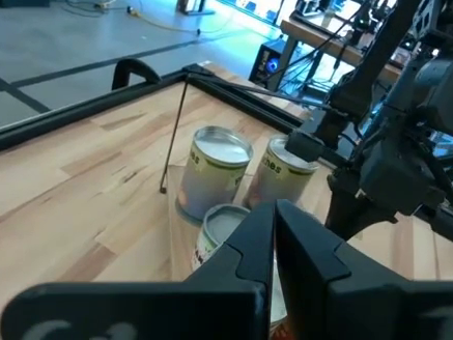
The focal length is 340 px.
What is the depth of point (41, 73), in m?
2.274
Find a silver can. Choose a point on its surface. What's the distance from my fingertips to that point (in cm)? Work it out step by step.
Where the fingertips would meet: at (272, 215), depth: about 11.0 cm
Silver can: at (221, 151), depth: about 35.6 cm
Ahead = object depth - fingertip depth = 35.6 - 11.0 = 24.6 cm
Right of the fingertips: about -3.2 cm
Down from the fingertips: about -2.4 cm
Straight-line distance = sqrt(ahead^2 + right^2 + down^2) = sqrt(24.6^2 + (-3.2)^2 + (-2.4)^2) = 24.9 cm
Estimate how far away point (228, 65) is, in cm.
347.6
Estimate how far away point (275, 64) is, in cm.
274.1
